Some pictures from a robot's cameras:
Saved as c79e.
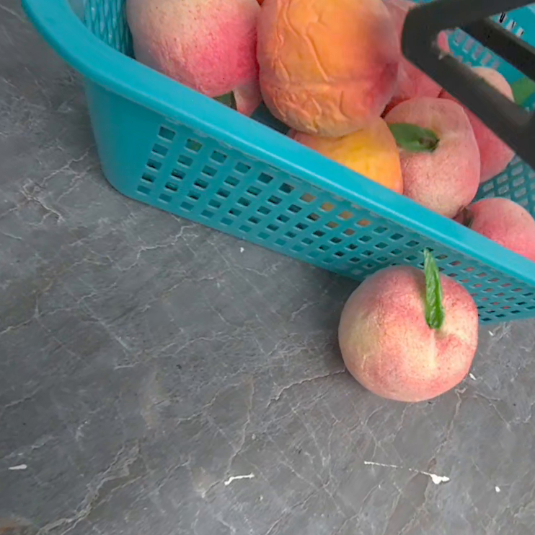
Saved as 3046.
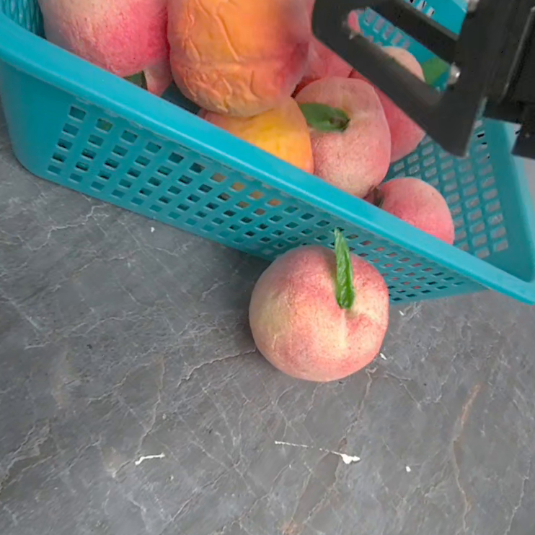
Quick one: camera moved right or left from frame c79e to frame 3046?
right
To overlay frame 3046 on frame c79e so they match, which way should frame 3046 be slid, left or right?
right
